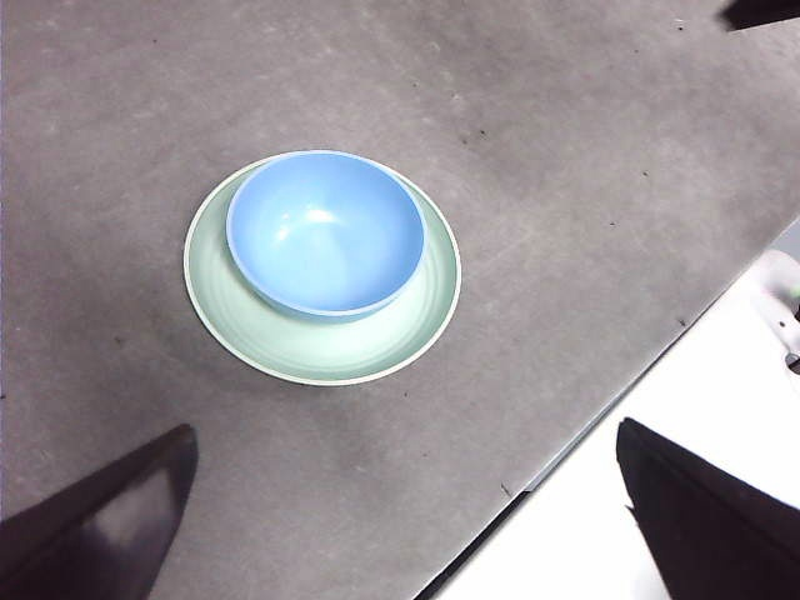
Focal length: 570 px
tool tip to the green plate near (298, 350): 28 centimetres
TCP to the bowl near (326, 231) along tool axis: 33 centimetres
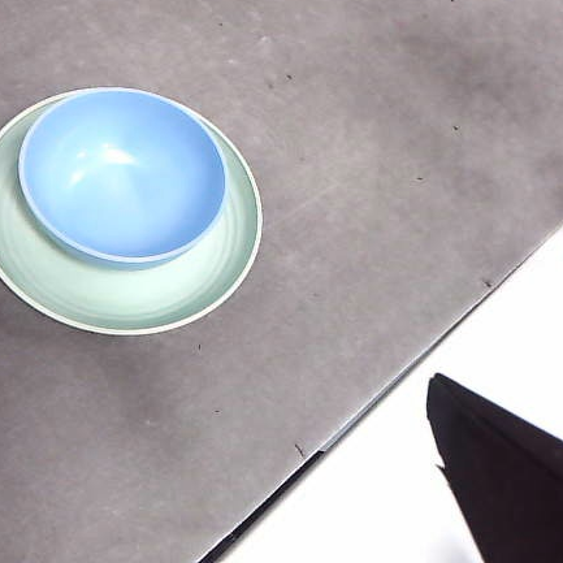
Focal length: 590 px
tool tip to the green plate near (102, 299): 28 centimetres
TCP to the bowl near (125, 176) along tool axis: 33 centimetres
